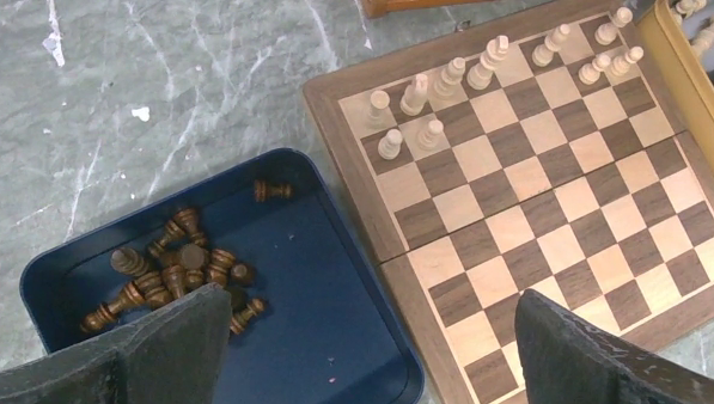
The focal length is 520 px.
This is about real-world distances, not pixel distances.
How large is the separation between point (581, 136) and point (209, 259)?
29.6 cm

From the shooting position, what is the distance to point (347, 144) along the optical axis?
0.377 metres

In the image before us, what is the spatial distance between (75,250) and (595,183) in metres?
0.366

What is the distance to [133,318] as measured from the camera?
34.5 centimetres

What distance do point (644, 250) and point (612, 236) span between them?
2.8cm

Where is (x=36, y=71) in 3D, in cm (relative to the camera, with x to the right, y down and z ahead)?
(-22.8, -9.3, 38.8)

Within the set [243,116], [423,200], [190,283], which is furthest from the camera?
[243,116]

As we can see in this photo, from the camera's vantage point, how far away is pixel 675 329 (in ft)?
1.224

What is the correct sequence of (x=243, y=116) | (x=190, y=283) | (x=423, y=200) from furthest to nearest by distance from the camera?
1. (x=243, y=116)
2. (x=423, y=200)
3. (x=190, y=283)

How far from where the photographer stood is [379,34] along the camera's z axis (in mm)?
431

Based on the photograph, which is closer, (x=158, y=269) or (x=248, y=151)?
(x=158, y=269)

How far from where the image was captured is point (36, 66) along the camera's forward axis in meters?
0.389

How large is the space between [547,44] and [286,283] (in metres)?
0.266

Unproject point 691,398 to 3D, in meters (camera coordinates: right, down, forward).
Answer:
(0.047, 0.027, 0.067)

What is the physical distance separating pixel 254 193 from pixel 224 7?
6.01 inches

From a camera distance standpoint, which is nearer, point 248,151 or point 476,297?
point 476,297

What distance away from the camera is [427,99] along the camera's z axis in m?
0.395

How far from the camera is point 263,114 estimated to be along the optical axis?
1.318 feet

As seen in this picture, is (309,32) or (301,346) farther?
(309,32)

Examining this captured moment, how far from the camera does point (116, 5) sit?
0.409m

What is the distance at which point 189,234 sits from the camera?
0.357 m

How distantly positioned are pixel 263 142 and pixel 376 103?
0.312 ft

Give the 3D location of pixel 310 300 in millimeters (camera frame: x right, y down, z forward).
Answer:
(-33, 70, 367)
